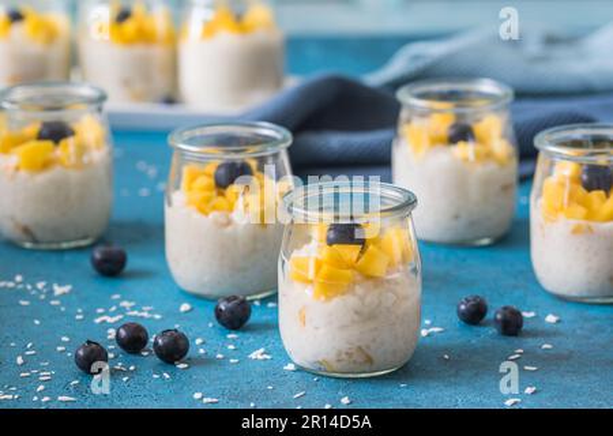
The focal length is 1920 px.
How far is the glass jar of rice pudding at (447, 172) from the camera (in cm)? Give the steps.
Edge pixels: (454, 79), (454, 244)
Physical size ≈ 8.7 cm
Apparent size = 244 − 79 = 165 px
Distance = focal length × physical size / apparent size = 1920 × 8.7 / 165 = 101.2 cm
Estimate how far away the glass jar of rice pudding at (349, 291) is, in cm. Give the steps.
Edge pixels: (348, 180), (348, 377)
Physical size ≈ 8.6 cm
Apparent size = 377 − 180 = 197 px
Distance = focal length × physical size / apparent size = 1920 × 8.6 / 197 = 83.8 cm
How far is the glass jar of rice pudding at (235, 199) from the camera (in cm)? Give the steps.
Edge pixels: (225, 123), (225, 297)
Physical size ≈ 8.5 cm
Apparent size = 297 − 123 = 174 px
Distance = focal length × physical size / apparent size = 1920 × 8.5 / 174 = 93.8 cm
